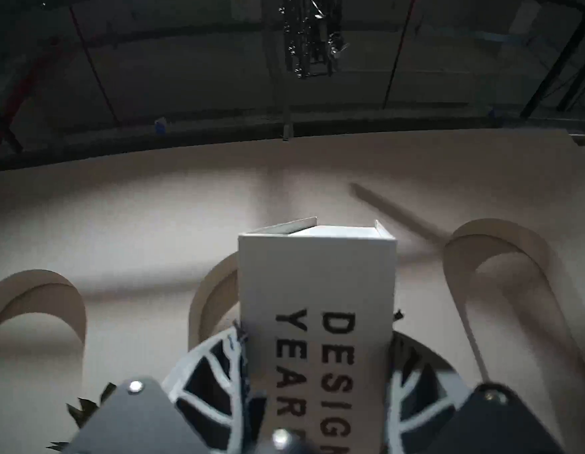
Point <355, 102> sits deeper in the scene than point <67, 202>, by 2.28 m.
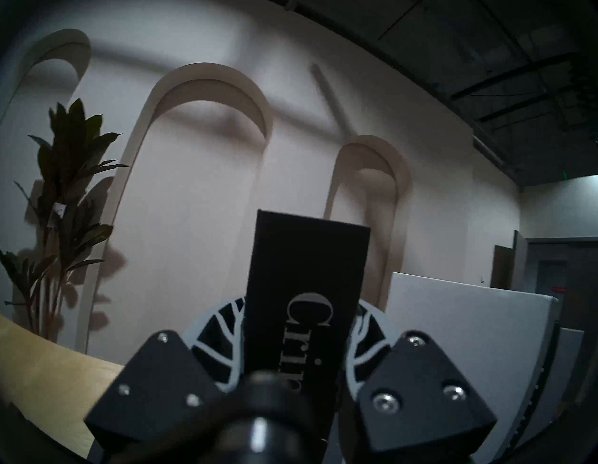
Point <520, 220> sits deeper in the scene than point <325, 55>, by 1.45 m.
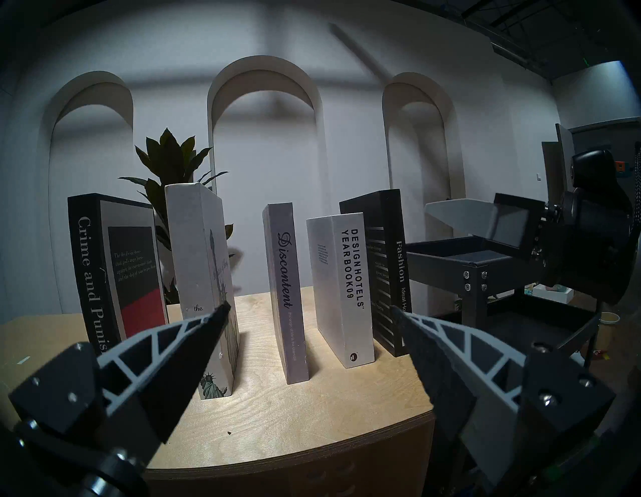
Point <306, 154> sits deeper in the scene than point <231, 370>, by 1.54 m.
